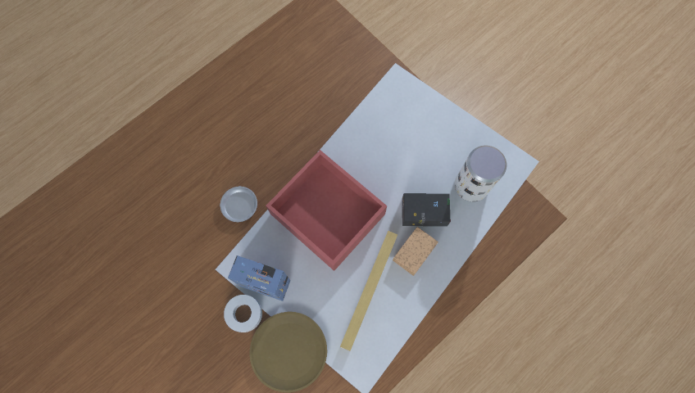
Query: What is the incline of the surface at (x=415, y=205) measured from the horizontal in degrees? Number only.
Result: 0
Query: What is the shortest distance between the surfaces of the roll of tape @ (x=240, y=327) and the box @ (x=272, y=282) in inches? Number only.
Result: 0.4
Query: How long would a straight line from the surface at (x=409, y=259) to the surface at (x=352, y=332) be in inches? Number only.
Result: 6.3
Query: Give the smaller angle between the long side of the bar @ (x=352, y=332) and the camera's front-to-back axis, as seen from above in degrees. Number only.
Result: 24
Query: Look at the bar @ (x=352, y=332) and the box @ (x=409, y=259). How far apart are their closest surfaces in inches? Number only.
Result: 0.3
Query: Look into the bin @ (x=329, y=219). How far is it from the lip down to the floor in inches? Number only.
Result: 2.0
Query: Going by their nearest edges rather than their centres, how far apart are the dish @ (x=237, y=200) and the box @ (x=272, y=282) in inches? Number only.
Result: 3.2
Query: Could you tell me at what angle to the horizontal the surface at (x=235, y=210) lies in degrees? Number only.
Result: 0
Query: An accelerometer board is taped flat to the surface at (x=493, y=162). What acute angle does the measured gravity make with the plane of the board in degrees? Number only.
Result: 90
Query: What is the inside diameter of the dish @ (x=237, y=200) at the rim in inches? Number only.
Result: 2.5
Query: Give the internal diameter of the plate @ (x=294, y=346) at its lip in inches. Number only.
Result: 4.9
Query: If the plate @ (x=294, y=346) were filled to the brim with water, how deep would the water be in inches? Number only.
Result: 0.3
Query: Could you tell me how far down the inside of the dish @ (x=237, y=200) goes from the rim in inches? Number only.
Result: 0.4
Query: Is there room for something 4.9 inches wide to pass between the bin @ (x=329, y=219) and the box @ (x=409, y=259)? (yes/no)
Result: no
